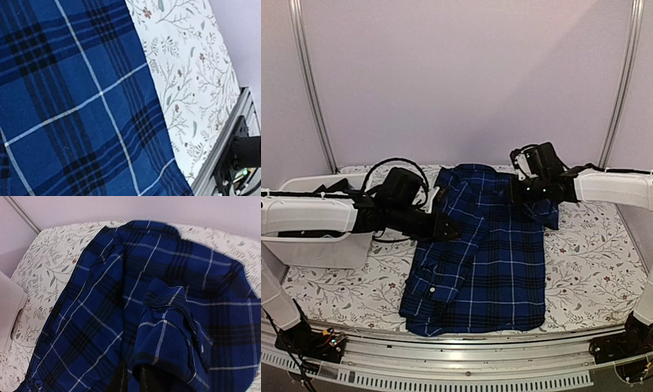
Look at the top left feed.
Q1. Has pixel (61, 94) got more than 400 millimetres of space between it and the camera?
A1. no

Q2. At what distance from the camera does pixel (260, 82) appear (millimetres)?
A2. 677 millimetres

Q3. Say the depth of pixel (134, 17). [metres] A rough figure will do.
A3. 0.37 metres

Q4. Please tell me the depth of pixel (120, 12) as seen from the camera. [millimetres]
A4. 325 millimetres

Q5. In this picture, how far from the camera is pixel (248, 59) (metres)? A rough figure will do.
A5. 0.66 metres

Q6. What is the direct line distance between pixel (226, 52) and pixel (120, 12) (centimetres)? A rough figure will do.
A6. 37 centimetres

